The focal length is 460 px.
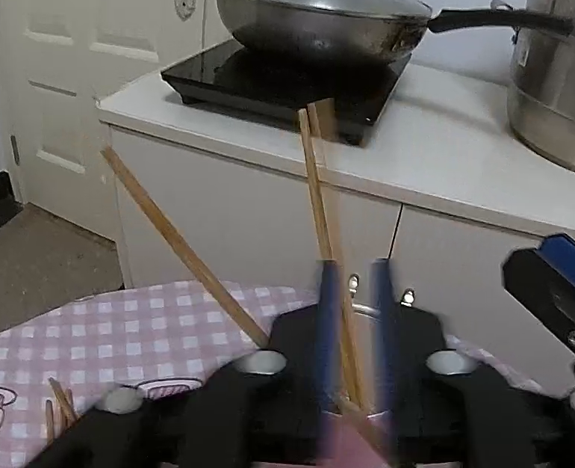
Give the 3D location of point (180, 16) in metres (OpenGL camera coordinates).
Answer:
(-0.259, 0.482, -0.958)

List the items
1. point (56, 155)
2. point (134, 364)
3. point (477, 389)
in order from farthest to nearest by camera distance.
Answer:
point (56, 155)
point (134, 364)
point (477, 389)

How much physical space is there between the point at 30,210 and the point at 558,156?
1.709 metres

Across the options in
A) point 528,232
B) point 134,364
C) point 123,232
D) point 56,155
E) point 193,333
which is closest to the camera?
point 134,364

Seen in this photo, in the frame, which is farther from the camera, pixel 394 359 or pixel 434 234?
pixel 434 234

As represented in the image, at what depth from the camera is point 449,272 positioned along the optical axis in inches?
19.40

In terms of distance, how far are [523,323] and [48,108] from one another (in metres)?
1.395

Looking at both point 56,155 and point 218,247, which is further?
point 56,155

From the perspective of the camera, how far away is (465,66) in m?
0.811

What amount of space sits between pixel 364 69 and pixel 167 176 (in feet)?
0.968

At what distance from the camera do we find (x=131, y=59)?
42.26 inches

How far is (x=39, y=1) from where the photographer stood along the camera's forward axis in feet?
3.545

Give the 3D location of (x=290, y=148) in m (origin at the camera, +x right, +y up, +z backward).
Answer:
(0.002, 0.093, -0.501)

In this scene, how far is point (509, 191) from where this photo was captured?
0.464 meters

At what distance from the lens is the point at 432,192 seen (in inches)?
17.82

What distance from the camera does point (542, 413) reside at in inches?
2.59

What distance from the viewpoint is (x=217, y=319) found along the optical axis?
38.7cm

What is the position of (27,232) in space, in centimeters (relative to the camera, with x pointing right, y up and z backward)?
(-94.0, -3.3, -148.0)

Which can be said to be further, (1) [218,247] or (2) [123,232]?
(2) [123,232]

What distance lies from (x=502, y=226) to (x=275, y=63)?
1.196 feet

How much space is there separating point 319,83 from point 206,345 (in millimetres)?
360

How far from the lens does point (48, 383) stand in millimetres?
313

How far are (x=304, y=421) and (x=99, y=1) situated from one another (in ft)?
4.022
